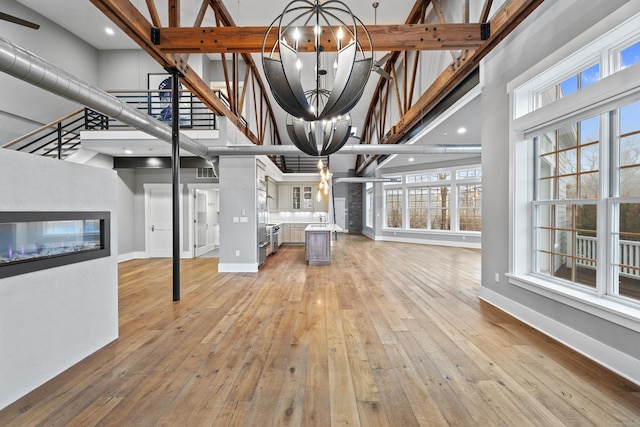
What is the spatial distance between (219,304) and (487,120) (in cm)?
461

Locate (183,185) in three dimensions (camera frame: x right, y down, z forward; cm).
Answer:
(-382, -78, 726)

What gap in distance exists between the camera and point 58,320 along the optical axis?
2145 mm

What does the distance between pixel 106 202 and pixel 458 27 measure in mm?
4361

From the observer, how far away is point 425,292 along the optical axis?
417 centimetres

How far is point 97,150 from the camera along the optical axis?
576 cm

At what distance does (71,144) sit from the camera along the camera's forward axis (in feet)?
20.0

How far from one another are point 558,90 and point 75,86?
493cm

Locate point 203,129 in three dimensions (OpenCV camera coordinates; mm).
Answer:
(-2672, -1927, 5953)

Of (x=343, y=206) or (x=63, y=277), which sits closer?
(x=63, y=277)

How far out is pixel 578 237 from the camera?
2682mm

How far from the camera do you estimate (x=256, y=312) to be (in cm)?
341

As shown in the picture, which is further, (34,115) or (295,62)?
(34,115)

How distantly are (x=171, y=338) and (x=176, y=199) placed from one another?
81.3 inches

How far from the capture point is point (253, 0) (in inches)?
177

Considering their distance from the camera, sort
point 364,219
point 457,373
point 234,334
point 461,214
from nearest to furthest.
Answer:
point 457,373, point 234,334, point 461,214, point 364,219

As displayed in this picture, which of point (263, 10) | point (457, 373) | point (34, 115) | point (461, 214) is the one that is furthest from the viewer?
point (461, 214)

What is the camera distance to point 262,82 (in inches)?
305

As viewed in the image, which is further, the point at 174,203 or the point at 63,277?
the point at 174,203

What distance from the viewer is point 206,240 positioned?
8.62 metres

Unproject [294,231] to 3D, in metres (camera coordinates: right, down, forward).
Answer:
(-1.01, 0.71, 10.27)

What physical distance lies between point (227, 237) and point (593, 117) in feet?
19.4

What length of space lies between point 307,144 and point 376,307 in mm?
2344
